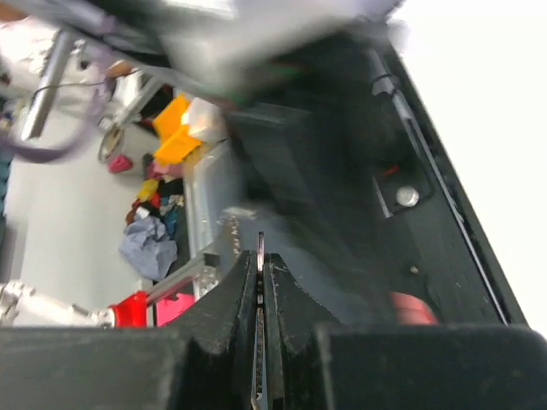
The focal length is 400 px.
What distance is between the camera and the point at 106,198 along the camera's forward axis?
8.607 ft

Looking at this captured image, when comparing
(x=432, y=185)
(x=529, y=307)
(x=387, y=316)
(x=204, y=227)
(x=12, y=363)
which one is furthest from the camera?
(x=204, y=227)

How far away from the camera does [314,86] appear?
132mm

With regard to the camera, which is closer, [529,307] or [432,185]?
[529,307]

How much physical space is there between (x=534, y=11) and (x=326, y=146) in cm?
54.9

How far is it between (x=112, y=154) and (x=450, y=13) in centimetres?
249.9

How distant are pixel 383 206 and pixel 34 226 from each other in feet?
7.260

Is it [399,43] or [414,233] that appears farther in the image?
[399,43]

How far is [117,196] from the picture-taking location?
2694mm

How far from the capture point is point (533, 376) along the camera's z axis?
3.2cm

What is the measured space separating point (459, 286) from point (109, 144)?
2686 mm

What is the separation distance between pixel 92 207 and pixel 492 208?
2477 mm

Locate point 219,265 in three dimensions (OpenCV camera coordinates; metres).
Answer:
(-0.117, 0.131, 0.864)

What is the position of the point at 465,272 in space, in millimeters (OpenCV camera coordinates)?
(243, 85, 503)

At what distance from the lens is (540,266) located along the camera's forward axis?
44.8 centimetres

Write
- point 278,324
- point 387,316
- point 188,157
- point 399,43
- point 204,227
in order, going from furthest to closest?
1. point 188,157
2. point 204,227
3. point 399,43
4. point 387,316
5. point 278,324

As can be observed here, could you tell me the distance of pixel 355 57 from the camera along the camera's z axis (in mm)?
136

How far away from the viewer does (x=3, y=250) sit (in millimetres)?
2035

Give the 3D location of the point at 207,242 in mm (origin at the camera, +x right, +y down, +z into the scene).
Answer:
(-152, 88, 920)

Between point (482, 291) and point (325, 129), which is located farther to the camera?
point (482, 291)

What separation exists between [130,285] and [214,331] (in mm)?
2570

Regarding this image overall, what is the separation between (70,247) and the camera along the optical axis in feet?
7.510

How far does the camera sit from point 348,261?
0.159 metres
